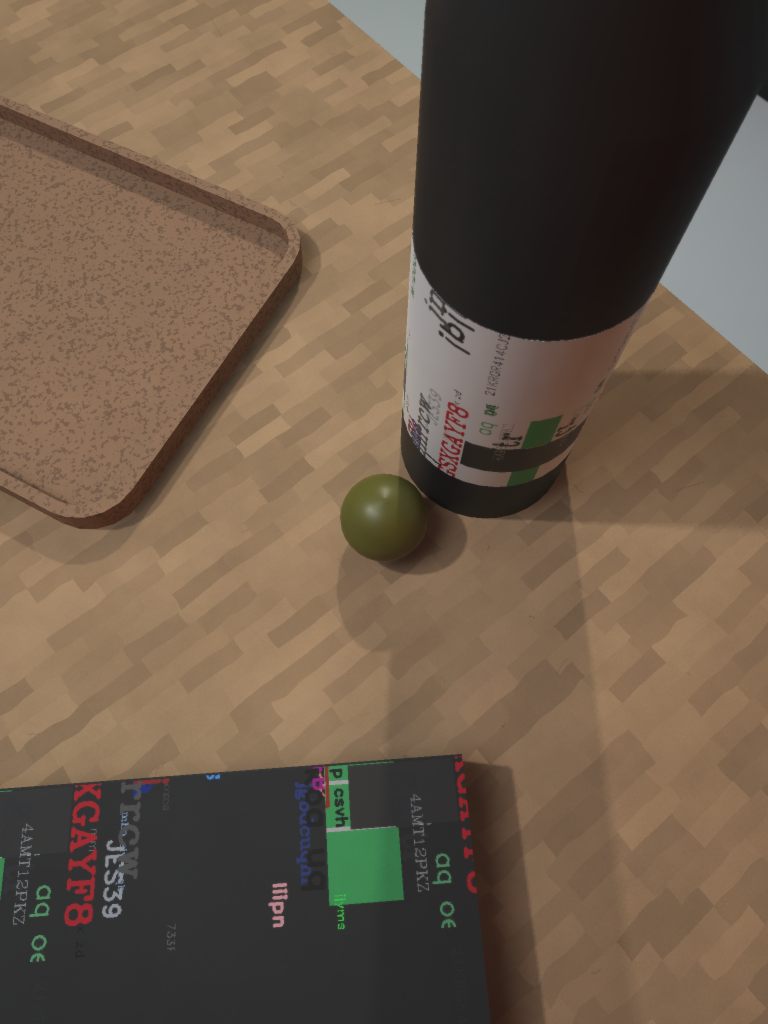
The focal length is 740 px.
Operator: Using depth, how far is point [392, 457] from the ball at [384, 517]? Give it in cm. A rough figure will do.
Robot: The distance of point [392, 457] from the ball at [384, 517] is about 7 centimetres.
Operator: Distance of the ball at [384, 517] from the lens? Give it in cm. A rough figure will do.
Robot: The ball at [384, 517] lies at roughly 34 centimetres from the camera.
Operator: Where along the depth axis is point [400, 935], counting from the camera? Give it in cm. A rough figure will do.
Robot: Relative to the camera, point [400, 935] sits at a depth of 28 centimetres.
Operator: How far apart, point to point, are point [210, 739] and point [357, 773]? Give it in cm. A rough figure will do.
Robot: Measured point to point, point [210, 739] and point [357, 773] are 8 centimetres apart.
